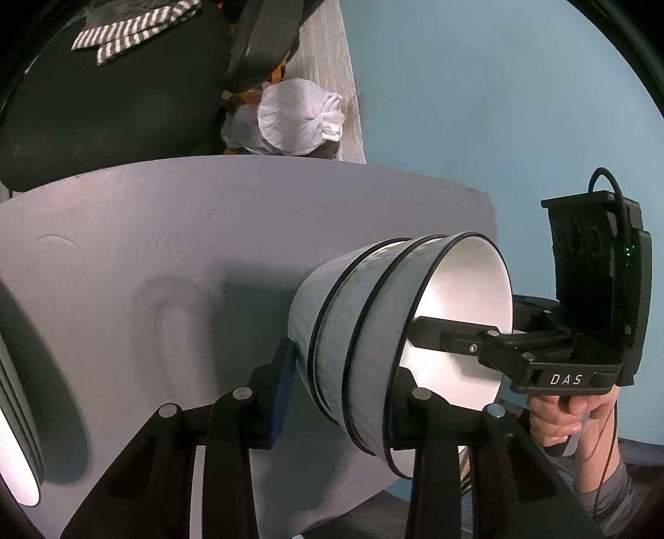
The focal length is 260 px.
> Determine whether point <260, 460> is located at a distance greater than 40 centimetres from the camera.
no
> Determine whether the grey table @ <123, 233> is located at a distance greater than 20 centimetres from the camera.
no
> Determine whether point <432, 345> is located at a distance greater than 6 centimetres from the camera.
yes
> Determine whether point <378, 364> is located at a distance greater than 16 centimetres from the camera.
no
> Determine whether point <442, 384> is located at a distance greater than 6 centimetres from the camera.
yes
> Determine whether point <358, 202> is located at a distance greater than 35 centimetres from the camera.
no
